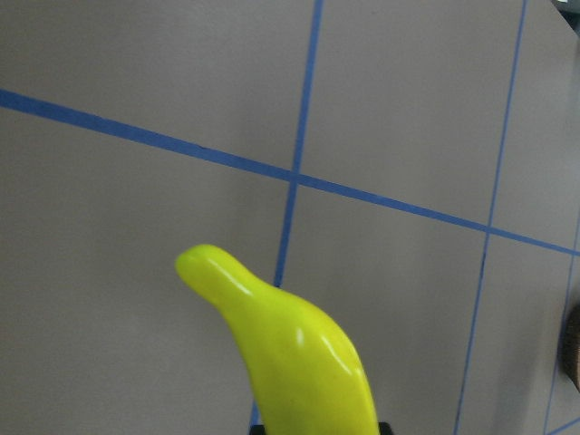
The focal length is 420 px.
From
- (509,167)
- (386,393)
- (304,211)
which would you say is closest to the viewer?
(304,211)

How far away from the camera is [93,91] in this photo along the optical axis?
276 mm

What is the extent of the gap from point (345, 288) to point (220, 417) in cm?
17.7

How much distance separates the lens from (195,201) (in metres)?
0.33

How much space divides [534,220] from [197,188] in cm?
65.5

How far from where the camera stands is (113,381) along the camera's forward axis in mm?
305

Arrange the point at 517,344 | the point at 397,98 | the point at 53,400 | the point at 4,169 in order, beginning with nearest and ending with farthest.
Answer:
the point at 4,169 → the point at 53,400 → the point at 397,98 → the point at 517,344

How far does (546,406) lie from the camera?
885mm

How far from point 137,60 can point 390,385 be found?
0.45m

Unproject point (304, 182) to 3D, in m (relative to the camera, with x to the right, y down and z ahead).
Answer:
(0.013, -0.035, 0.399)

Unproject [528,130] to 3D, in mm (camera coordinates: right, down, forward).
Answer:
(394, -148, 693)

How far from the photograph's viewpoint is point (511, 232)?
2.270ft

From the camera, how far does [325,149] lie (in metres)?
0.41

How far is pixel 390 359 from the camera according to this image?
0.52m

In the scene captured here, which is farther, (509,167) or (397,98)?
(509,167)

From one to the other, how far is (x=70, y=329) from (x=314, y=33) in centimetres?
31.7

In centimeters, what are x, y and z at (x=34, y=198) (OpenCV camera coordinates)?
(-15.9, -1.3, 26.2)

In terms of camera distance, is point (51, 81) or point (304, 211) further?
point (304, 211)

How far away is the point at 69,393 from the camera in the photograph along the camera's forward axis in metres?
0.29

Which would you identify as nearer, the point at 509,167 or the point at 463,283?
the point at 463,283

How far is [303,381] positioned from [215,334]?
0.25 m

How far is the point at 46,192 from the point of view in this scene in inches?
10.45

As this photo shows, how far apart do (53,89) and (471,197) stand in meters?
0.53
